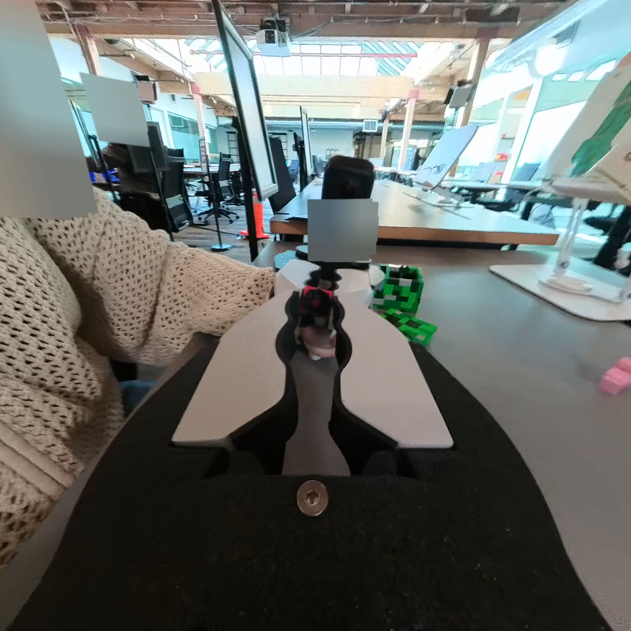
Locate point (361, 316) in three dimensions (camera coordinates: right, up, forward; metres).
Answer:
(0.018, 0.000, 0.107)

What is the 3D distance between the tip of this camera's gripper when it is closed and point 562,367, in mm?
317

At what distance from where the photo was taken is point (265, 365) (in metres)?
0.083

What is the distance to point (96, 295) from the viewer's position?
33.0cm

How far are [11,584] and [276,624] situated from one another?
0.203m

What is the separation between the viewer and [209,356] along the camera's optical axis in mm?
86

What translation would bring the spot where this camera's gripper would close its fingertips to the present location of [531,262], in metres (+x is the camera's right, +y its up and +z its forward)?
(0.499, 0.114, 0.470)

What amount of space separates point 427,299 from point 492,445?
1.310ft

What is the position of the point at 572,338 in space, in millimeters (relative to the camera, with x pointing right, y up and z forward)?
(330, -29, 340)

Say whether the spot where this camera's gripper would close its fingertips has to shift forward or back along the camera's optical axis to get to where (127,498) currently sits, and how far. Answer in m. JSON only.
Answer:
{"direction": "back", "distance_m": 0.091}

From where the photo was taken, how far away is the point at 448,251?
26.32 inches

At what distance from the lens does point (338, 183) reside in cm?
23.3

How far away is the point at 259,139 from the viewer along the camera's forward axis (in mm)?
644

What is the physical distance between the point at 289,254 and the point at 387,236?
52.1cm

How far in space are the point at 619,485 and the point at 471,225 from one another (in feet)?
2.269

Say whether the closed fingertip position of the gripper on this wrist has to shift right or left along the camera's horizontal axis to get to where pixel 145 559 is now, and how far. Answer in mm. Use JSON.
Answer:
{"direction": "left", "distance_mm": 27}

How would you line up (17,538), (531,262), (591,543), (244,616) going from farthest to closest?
(531,262), (17,538), (591,543), (244,616)

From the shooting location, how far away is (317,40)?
4521mm

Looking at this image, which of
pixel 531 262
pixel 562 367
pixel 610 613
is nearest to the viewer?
pixel 610 613

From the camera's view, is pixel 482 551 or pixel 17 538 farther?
pixel 17 538

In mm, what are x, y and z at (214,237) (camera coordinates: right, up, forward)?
(-1356, 1052, 3552)

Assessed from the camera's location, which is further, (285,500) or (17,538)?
(17,538)

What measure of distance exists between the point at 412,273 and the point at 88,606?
435 mm

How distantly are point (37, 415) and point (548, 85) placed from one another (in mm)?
7621

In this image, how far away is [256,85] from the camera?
64.9 cm

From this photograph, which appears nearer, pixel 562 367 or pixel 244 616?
pixel 244 616

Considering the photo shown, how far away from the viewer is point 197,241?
3.348m
